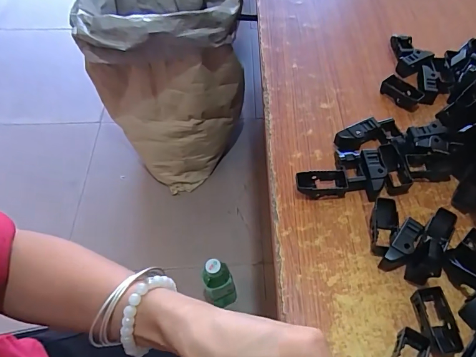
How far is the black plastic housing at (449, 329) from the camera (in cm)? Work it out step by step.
Edge pixels: (423, 287), (450, 356)
Physical span ≈ 6.1 cm
Span in the image = √((450 - 423)² + (356 - 287)²) = 74 px
Focal length ≈ 360 px
Distance from the camera = focal length · physical span / span in the image = 360 · 6.1 / 74 = 29.7 cm
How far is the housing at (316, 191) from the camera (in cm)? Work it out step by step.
Edge pixels: (296, 186), (347, 181)
Physical span ≈ 5.0 cm
Span in the image = √((347 - 296)² + (186 - 181)²) = 51 px
Distance from the camera = focal length · physical span / span in the image = 360 · 5.0 / 51 = 35.3 cm
